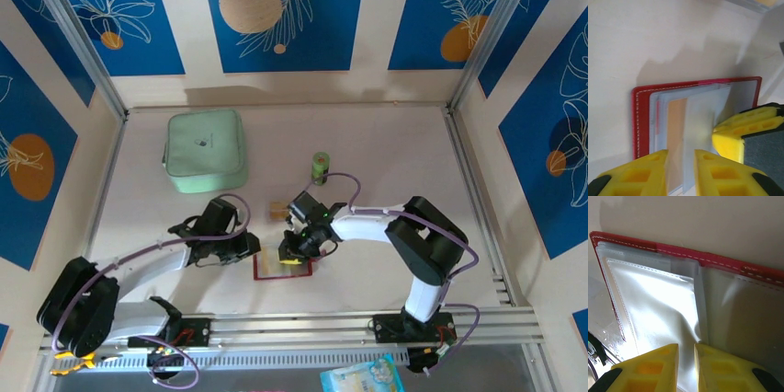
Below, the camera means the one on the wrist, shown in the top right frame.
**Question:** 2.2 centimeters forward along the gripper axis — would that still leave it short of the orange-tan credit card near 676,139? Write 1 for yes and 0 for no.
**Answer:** 1

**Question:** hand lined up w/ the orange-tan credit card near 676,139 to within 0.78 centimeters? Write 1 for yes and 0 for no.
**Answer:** 0

